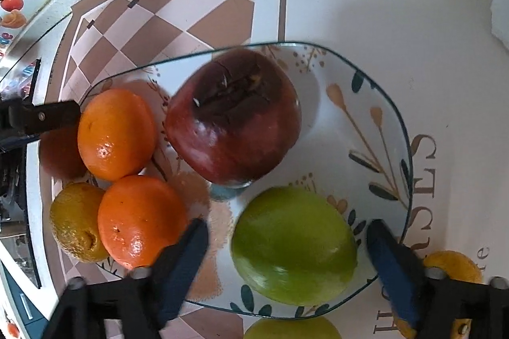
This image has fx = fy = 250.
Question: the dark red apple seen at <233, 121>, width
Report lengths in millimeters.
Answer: Roughly 53 mm

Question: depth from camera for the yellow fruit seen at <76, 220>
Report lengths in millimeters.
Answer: Roughly 117 mm

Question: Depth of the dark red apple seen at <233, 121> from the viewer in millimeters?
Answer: Roughly 91 mm

